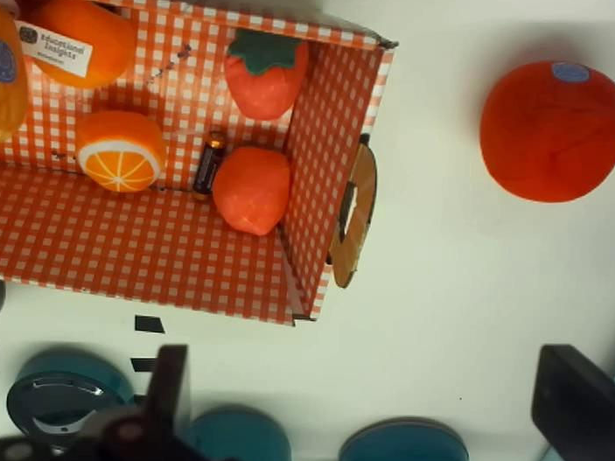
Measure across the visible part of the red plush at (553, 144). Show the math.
Real span ≈ 7.9 cm
Edges: (553, 60), (553, 202)
Span in the image = 202 - 60 = 142 px
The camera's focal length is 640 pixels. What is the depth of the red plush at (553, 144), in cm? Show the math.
Distance from the camera = focal length × real span / span in the image = 640 × 7.9 / 142 = 35.6 cm
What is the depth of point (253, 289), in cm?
40.8
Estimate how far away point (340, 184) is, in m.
0.348
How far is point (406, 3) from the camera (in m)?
0.370
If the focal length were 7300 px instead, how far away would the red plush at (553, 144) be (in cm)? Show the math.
Distance from the camera = focal length × real span / span in the image = 7300 × 7.9 / 142 = 406.1 cm
